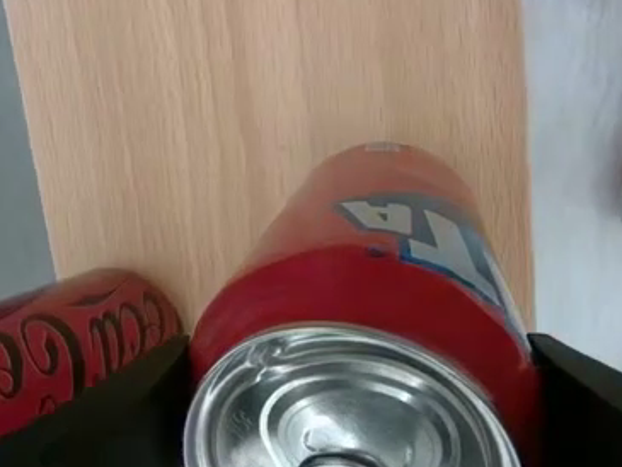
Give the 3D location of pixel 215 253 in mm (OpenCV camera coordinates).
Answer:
(-38, 8, 218)

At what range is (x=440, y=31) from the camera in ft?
0.617

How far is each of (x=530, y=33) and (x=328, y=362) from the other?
0.296m

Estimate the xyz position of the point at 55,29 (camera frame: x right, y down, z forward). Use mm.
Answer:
(-103, -82, 221)

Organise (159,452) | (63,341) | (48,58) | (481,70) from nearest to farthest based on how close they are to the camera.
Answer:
1. (159,452)
2. (63,341)
3. (481,70)
4. (48,58)

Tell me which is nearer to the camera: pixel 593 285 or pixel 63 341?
pixel 63 341

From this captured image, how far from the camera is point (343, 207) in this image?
11.0 centimetres

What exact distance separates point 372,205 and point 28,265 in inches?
56.77

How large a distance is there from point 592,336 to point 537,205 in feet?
0.278

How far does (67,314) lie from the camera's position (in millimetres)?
172

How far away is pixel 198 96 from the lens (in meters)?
0.211

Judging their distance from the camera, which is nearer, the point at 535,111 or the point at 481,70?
the point at 481,70

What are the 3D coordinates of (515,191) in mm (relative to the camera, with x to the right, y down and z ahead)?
(69, -14, 190)

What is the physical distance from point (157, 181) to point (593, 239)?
247 mm

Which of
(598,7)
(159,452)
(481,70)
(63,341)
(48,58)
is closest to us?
(159,452)

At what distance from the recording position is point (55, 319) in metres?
0.166

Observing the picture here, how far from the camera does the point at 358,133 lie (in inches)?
7.83

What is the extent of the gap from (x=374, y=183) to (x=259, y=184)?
88mm

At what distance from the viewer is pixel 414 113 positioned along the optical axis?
194 millimetres

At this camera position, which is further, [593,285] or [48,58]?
[593,285]

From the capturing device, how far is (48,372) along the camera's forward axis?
15.0 cm

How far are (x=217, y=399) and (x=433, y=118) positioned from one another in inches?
5.47

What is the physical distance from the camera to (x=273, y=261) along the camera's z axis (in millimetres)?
88
